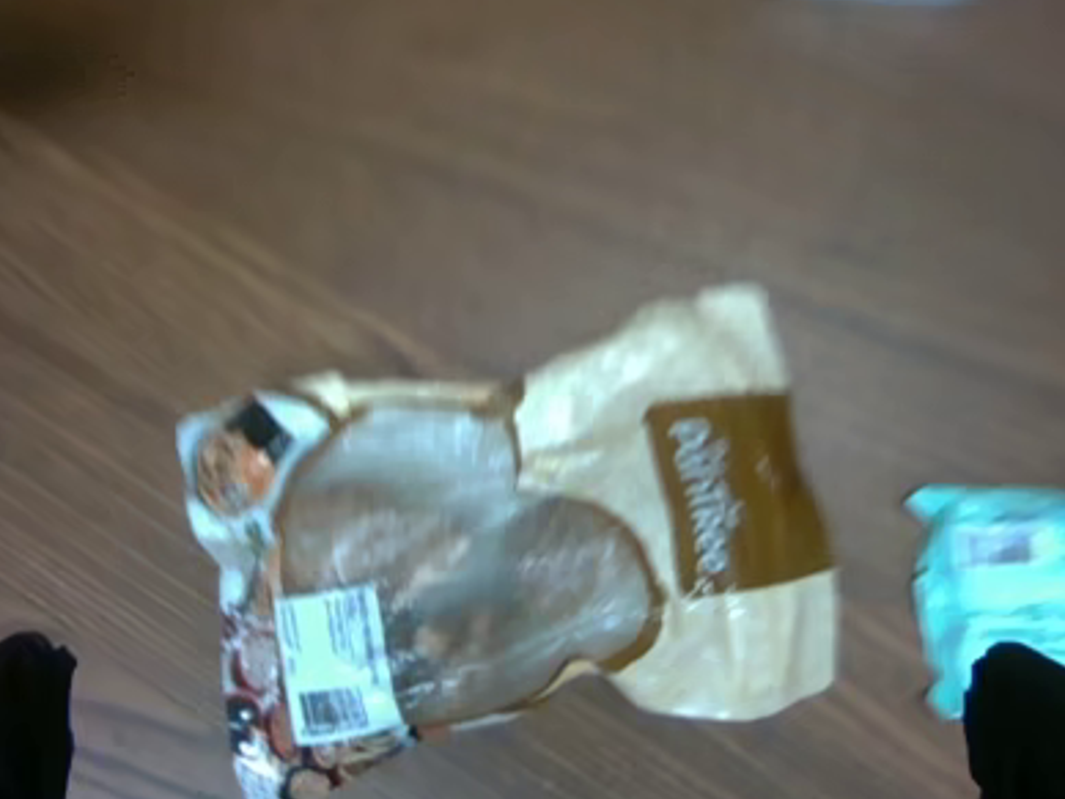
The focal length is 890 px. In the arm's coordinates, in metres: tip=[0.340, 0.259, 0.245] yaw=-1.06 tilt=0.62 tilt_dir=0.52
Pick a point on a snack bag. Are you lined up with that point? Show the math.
Snack bag: pixel (484, 539)
Going straight down, the gripper lands at: (547, 578)
Error right in the image ≈ -0.022 m
Error up in the image ≈ 0.012 m
Image right, in the arm's axes = (cos(yaw), sin(yaw)) = (cos(-1.06), sin(-1.06)) = (0.489, -0.872)
Image up, in the arm's axes = (-sin(yaw), cos(yaw)) = (0.872, 0.489)
Move = error right × image right + error up × image up = -0.022 × (0.489, -0.872) + 0.012 × (0.872, 0.489) = (0.000, 0.025) m
Goal = tip + move = (0.340, 0.259) + (0.000, 0.025) = (0.340, 0.284) m
Length of the move = √(0.000² + 0.025²) = 0.025 m
Lined up (within 0.02 m)? 0.025 ≥ 0.02, so no
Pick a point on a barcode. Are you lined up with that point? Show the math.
Barcode: pixel (333, 707)
Going straight down, the gripper lands at: (547, 578)
Error right in the image ≈ -0.071 m
Error up in the image ≈ -0.044 m
Image right, in the arm's axes = (cos(yaw), sin(yaw)) = (cos(-1.06), sin(-1.06)) = (0.489, -0.872)
Image up, in the arm's axes = (-sin(yaw), cos(yaw)) = (0.872, 0.489)
Move = error right × image right + error up × image up = -0.071 × (0.489, -0.872) + (-0.044) × (0.872, 0.489) = (-0.073, 0.040) m
Goal = tip + move = (0.340, 0.259) + (-0.073, 0.040) = (0.267, 0.299) m
Length of the move = √((-0.073)² + 0.040²) = 0.083 m
Lined up (within 0.02 m)? 0.083 ≥ 0.02, so no
